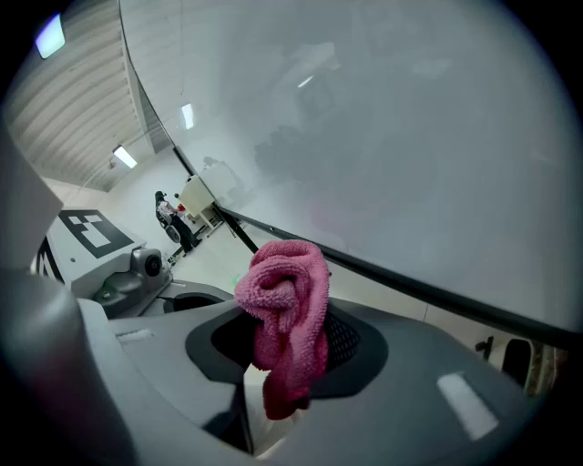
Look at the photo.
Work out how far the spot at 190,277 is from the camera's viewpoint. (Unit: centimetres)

206.6 centimetres

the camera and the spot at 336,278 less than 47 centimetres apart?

No

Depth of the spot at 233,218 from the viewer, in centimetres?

62.8 centimetres

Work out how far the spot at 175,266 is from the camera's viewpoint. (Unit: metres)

2.850 metres

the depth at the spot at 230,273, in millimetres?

1658 millimetres

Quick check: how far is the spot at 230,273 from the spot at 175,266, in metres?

2.430 metres

